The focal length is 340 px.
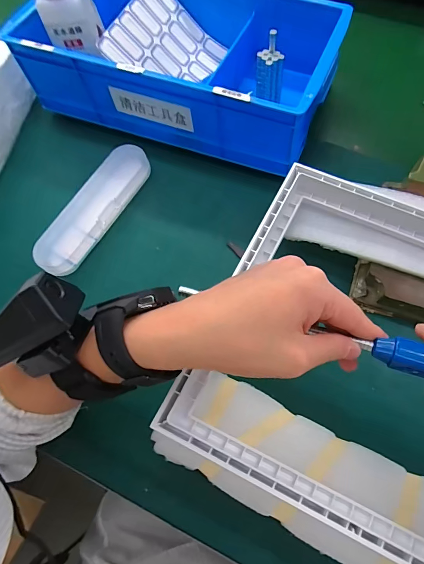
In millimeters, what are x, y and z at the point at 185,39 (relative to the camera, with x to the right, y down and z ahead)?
(-31, -312, 469)

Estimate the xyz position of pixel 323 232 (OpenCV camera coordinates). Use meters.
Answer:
(0.115, -0.049, 0.334)

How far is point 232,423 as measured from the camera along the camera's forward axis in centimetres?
27.4

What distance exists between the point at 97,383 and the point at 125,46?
1.272 feet

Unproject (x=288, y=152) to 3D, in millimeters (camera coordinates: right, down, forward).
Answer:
(83, -136, 363)

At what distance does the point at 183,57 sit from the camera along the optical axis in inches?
18.30

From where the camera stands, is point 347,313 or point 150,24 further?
point 150,24

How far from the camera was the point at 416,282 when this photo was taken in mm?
305

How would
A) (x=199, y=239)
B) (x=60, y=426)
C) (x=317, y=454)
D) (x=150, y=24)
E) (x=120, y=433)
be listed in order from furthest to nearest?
1. (x=150, y=24)
2. (x=199, y=239)
3. (x=120, y=433)
4. (x=60, y=426)
5. (x=317, y=454)

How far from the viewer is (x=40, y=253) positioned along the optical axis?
0.392 meters

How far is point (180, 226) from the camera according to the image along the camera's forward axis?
16.03 inches

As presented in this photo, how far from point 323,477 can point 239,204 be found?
11.77 inches

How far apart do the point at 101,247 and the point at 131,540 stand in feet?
1.224

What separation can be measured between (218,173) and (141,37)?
0.584 ft

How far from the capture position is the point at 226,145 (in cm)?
39.7

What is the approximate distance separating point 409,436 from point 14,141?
57.1cm

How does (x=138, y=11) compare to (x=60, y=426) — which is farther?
(x=138, y=11)

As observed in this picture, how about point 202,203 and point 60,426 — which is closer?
point 60,426

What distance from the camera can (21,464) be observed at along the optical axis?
0.986 feet

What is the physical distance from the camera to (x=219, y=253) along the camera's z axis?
1.262 feet

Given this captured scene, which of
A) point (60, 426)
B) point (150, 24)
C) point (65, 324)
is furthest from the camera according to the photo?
point (150, 24)

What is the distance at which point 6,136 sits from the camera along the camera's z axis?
472mm

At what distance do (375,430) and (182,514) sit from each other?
190mm
